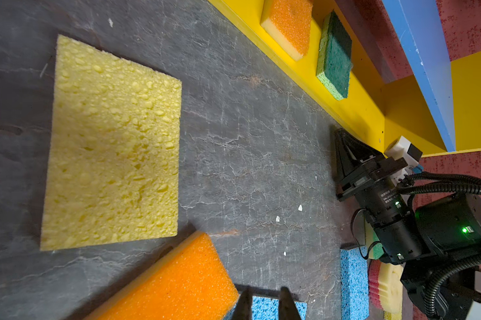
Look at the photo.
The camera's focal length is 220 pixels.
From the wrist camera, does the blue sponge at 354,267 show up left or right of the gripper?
Right.
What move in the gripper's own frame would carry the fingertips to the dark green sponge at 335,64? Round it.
Right 11 cm, up 8 cm, forward 32 cm.
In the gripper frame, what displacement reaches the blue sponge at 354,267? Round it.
Right 16 cm, down 21 cm, forward 21 cm.
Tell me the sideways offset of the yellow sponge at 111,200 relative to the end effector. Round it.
Left 10 cm.
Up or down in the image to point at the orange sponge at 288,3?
Up.
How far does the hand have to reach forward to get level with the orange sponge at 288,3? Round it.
About 26 cm.
